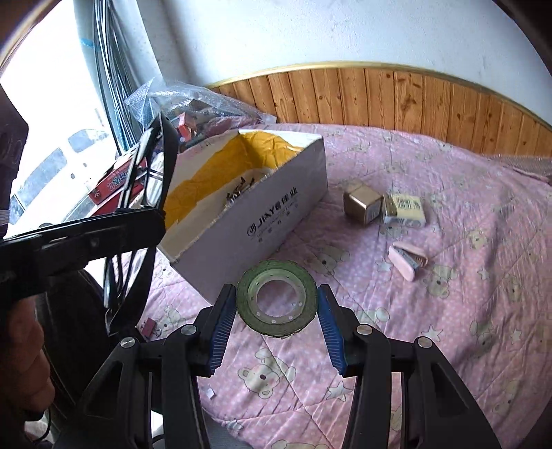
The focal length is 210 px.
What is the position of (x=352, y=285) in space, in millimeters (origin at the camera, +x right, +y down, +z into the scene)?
(103, 69, 268)

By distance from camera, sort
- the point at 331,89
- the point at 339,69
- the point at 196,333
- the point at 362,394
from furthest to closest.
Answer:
1. the point at 331,89
2. the point at 339,69
3. the point at 196,333
4. the point at 362,394

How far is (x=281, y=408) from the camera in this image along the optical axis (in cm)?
17.7

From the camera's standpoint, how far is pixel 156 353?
0.064 m

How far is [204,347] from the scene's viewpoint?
0.071 meters

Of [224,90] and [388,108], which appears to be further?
[224,90]

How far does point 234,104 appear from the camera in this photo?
745 millimetres

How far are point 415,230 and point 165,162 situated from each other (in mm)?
356

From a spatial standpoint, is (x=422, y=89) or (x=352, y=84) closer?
(x=422, y=89)

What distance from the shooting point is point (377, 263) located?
28.1 cm

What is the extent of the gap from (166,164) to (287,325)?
0.116 metres

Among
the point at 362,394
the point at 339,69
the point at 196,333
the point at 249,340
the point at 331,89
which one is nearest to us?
the point at 362,394

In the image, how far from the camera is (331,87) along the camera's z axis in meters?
0.566

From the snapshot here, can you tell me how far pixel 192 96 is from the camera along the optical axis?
0.709m

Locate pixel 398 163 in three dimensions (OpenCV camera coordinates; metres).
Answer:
(0.294, -0.168, 0.430)

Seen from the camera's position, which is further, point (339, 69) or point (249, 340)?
point (339, 69)

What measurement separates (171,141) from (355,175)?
0.406m

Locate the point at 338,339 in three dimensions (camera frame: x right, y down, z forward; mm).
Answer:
(25, 42, 75)

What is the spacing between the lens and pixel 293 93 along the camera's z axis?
0.651 metres

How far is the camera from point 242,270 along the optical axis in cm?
29.1

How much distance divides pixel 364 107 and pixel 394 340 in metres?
0.706

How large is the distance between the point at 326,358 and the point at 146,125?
3.840 ft

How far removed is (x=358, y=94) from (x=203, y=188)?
55.4 cm
